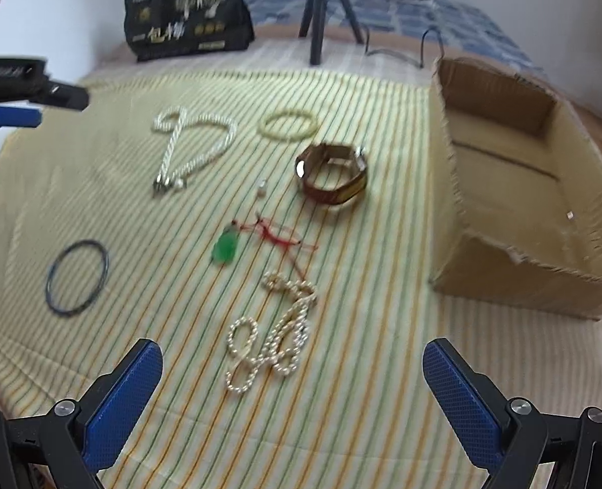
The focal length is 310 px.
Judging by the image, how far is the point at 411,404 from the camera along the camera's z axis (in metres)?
0.152

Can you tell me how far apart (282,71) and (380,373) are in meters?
0.375

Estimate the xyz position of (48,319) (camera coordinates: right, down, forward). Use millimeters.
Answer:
(-202, 60, 184)

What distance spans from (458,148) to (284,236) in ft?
0.637

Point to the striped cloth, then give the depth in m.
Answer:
(350, 420), 0.149 m

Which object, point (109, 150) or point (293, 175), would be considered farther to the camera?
point (109, 150)

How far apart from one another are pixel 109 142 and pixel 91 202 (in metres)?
0.099

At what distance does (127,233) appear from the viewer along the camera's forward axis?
0.228m

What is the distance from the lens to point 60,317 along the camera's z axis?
186 mm

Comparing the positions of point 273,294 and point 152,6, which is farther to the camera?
point 152,6

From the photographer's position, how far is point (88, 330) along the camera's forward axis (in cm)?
18.0

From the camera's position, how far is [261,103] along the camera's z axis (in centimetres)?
32.3

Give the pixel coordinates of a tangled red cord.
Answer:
[284,236]

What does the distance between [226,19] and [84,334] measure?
49.2cm

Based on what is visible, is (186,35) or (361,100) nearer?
(361,100)

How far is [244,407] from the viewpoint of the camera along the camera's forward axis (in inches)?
6.12

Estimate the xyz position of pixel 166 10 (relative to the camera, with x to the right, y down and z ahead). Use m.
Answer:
(-0.231, -0.413, 0.394)

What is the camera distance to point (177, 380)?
0.537ft

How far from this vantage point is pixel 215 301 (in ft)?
0.634
